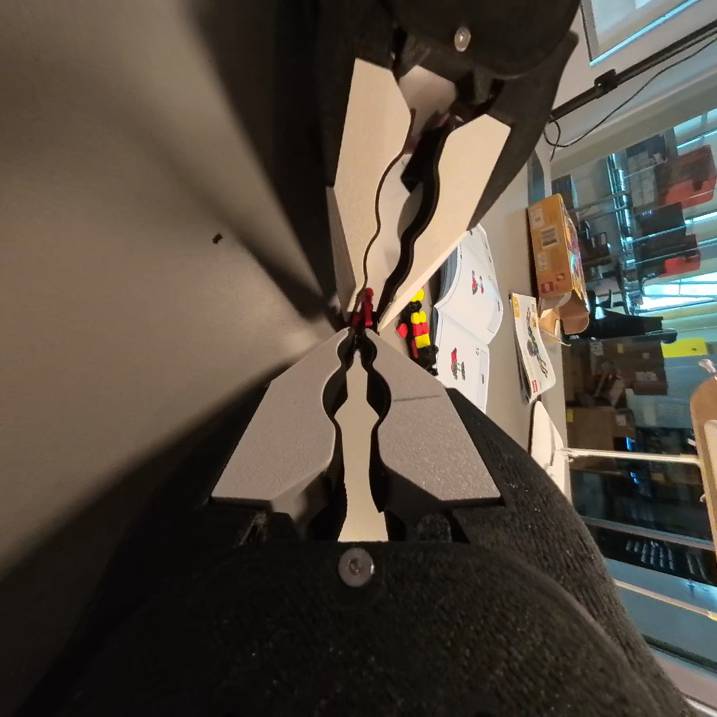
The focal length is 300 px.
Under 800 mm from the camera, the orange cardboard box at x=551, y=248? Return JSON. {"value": true}
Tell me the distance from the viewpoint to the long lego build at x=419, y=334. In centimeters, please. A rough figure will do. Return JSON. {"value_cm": 21}
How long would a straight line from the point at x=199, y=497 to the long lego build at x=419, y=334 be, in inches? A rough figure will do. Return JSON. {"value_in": 7}
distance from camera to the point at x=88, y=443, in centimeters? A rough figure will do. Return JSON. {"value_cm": 9}
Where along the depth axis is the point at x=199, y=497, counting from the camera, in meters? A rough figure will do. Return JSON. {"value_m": 0.06}
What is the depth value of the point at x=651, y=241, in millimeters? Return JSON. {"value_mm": 3728}
